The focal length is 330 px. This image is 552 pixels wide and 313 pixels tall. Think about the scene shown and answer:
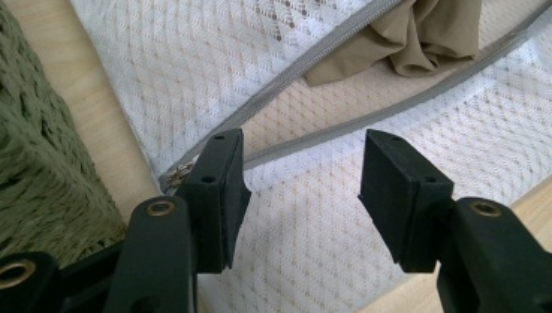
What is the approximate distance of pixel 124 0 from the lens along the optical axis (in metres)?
0.143

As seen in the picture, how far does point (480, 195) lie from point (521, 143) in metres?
0.045

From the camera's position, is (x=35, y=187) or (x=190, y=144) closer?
(x=35, y=187)

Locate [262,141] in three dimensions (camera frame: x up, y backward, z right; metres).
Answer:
(0.007, -0.155, -0.006)

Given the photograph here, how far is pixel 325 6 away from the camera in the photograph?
0.386ft

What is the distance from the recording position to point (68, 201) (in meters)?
0.084

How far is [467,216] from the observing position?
6.7 cm

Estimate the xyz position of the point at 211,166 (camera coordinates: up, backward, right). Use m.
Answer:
(-0.003, -0.085, -0.017)

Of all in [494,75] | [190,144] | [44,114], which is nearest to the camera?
[44,114]

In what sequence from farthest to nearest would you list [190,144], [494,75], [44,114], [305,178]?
[494,75]
[305,178]
[190,144]
[44,114]

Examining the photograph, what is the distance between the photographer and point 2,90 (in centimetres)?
7.9

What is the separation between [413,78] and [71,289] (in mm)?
182

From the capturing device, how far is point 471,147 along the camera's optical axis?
0.169m

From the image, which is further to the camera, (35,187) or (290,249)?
(290,249)

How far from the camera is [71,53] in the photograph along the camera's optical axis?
162 millimetres

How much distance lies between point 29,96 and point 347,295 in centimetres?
13.0

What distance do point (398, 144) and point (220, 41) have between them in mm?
79

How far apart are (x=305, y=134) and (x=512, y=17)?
0.178m

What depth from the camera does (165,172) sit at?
123 mm

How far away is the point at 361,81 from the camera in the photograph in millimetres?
177

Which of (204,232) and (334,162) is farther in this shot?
(334,162)

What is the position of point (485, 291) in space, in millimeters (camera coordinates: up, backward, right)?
(-23, -55, 37)
